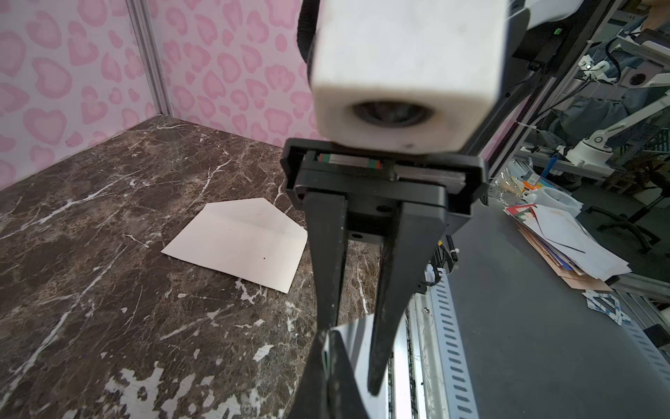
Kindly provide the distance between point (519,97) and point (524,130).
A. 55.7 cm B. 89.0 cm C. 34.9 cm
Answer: C.
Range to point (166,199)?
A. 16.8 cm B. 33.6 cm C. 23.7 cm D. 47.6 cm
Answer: D.
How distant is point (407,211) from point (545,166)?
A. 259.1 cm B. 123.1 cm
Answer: B.
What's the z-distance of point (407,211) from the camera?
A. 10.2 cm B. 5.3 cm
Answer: A.
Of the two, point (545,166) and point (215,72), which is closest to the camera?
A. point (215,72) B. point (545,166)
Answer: A.
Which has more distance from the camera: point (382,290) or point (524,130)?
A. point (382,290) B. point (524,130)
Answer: B.
